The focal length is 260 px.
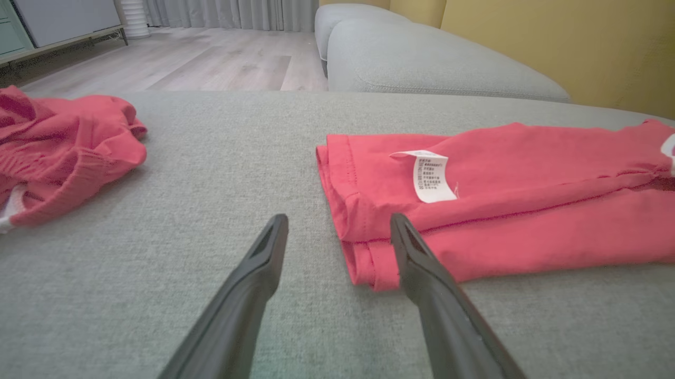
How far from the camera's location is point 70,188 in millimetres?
149

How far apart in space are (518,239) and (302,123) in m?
0.21

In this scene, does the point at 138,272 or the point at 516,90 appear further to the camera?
the point at 516,90

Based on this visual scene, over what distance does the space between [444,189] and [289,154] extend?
12.4cm

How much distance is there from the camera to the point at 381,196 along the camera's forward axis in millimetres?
163

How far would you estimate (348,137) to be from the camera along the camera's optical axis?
0.696 feet

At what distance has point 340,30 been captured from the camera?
1.11 meters

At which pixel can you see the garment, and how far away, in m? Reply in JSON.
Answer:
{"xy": [527, 211], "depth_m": 0.165}

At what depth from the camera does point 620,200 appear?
0.17m

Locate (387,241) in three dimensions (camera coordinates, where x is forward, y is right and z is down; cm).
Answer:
(14.4, 2.8, 2.2)

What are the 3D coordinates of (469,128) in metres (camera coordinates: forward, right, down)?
(0.265, 0.136, -0.075)

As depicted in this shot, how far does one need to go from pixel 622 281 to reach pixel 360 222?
6.26 inches

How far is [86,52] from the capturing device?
192.5 cm

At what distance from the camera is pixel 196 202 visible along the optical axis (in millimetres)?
171

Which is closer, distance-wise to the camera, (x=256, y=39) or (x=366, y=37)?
(x=366, y=37)

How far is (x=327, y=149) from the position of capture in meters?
0.20

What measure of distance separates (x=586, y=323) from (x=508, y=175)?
102 millimetres

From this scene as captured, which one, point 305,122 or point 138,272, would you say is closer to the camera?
point 138,272
